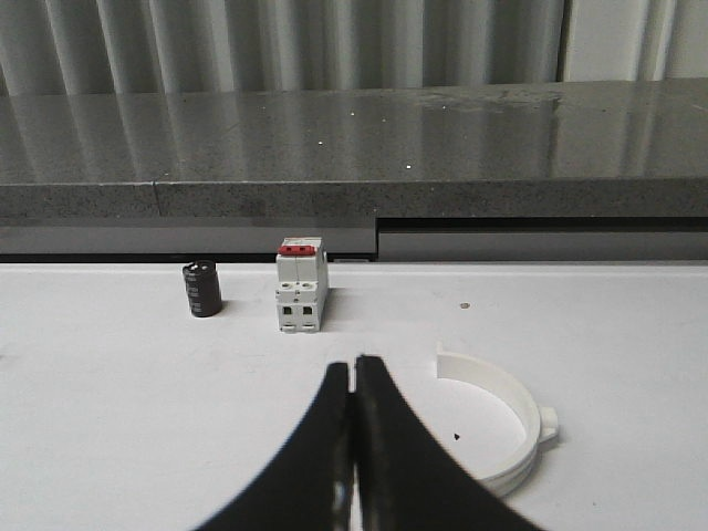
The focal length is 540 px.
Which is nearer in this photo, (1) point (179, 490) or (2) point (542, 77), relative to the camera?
(1) point (179, 490)

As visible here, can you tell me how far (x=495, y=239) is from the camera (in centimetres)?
57.6

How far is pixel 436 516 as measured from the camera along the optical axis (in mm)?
62

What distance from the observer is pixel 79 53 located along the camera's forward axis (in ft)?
3.68

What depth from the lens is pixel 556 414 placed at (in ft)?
1.23

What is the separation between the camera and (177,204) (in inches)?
22.22

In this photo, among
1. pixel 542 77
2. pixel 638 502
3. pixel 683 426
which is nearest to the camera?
pixel 638 502

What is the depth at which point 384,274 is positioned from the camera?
56.8 centimetres

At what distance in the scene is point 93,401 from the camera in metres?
0.41

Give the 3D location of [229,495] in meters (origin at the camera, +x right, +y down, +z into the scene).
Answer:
(-0.072, 0.143, 0.325)

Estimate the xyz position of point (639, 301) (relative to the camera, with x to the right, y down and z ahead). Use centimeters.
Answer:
(26.4, 4.4, 50.1)

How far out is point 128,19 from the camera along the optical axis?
3.580ft

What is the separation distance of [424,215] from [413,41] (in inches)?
24.53

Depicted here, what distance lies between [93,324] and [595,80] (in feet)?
3.21

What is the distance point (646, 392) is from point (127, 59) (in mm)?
1102

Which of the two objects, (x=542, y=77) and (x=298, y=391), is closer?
(x=298, y=391)

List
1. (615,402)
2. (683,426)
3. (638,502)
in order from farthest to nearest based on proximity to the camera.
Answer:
1. (615,402)
2. (683,426)
3. (638,502)

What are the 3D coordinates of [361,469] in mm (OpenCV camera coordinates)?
(2, 37, 93)

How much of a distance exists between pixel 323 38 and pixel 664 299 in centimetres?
83.0

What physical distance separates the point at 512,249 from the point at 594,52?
2.147 feet

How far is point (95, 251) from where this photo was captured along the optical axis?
0.63 meters

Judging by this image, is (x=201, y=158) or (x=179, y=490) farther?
(x=201, y=158)

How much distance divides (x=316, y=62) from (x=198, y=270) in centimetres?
74.5
